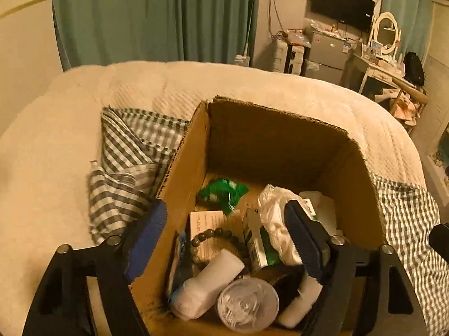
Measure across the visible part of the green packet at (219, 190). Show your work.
Actual size ≈ 5.1 cm
Opposite edges: (208, 183), (238, 202)
Size in pixels = √((238 - 208)² + (202 - 183)²) = 36 px
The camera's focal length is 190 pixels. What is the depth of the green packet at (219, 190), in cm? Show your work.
Depth = focal length · actual size / size in pixels = 190 · 5.1 / 36 = 26.9 cm
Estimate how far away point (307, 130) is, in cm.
25.0
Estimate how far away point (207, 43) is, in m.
1.968
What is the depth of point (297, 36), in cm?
146.1
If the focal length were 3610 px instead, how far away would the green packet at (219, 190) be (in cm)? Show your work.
Depth = focal length · actual size / size in pixels = 3610 · 5.1 / 36 = 511.4 cm
